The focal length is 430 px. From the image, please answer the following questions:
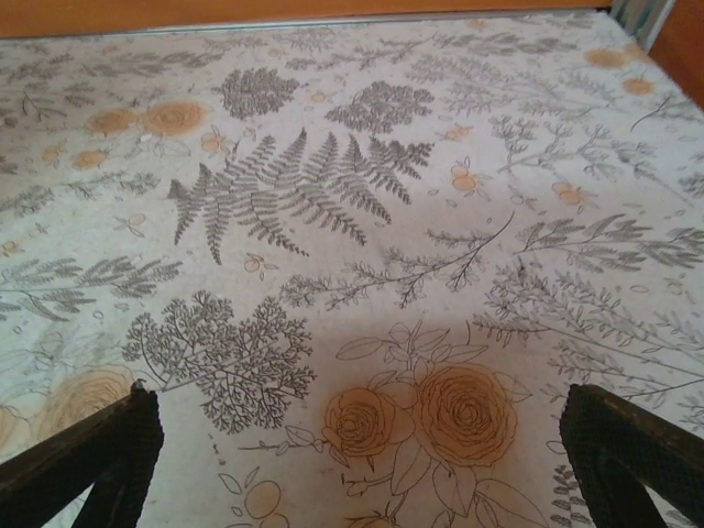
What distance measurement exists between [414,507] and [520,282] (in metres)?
0.110

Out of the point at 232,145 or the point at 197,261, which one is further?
the point at 232,145

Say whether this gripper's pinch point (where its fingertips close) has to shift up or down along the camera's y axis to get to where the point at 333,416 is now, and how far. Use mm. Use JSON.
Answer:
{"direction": "down", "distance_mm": 25}

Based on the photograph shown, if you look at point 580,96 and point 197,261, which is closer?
point 197,261

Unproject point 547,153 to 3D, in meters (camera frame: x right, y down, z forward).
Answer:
(0.116, -0.069, 0.256)

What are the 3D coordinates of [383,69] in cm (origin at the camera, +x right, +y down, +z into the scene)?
(2.2, -14.5, 31.2)

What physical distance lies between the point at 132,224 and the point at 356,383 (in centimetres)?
14.6

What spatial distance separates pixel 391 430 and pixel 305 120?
0.654ft

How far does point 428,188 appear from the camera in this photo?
0.238m

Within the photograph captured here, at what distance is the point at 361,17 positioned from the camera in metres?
0.375

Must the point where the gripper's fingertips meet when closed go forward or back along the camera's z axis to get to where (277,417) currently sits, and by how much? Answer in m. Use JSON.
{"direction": "forward", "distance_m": 0.068}

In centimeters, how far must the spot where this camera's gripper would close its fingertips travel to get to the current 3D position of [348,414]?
7.3

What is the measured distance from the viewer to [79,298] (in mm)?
196

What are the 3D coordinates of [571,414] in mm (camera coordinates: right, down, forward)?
(47, 32, 92)

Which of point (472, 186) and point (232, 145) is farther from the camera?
point (232, 145)

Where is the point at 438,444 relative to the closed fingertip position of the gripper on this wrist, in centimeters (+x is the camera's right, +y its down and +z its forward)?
(2.9, 3.3, 6.2)

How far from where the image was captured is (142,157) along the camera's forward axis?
0.255 metres

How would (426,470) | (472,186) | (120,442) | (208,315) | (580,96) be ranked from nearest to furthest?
(120,442)
(426,470)
(208,315)
(472,186)
(580,96)

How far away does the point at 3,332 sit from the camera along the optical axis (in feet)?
0.610

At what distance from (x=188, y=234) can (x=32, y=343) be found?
8.2 cm

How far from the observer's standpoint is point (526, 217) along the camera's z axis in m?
0.225

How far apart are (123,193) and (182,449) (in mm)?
150

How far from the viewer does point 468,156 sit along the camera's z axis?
0.254 metres

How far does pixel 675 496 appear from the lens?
0.064m

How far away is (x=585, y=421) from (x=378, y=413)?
0.090 metres

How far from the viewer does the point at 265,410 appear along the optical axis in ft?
0.543

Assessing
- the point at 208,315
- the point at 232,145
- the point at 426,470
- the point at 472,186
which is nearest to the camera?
the point at 426,470
